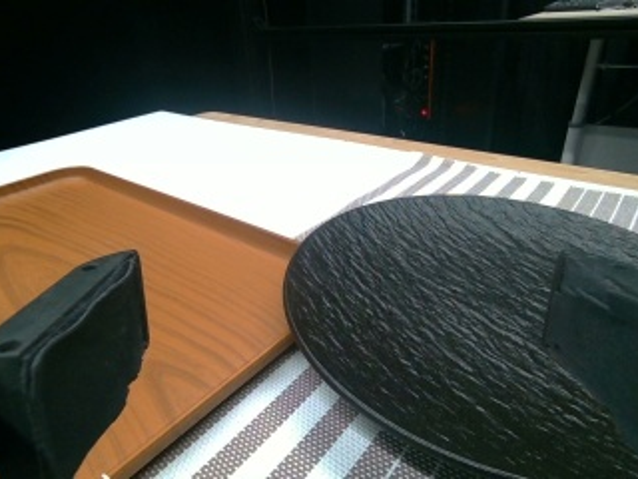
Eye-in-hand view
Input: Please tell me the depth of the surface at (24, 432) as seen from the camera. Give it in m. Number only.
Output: 0.057
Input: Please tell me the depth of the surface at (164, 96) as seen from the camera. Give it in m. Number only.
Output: 0.951
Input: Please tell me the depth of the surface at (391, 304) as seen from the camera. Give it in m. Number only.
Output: 0.218
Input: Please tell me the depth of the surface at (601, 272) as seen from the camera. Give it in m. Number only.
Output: 0.079
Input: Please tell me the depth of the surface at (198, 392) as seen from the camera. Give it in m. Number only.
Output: 0.192
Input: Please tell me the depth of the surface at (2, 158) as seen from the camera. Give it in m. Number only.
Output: 0.538
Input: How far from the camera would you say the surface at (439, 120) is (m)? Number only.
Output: 1.855
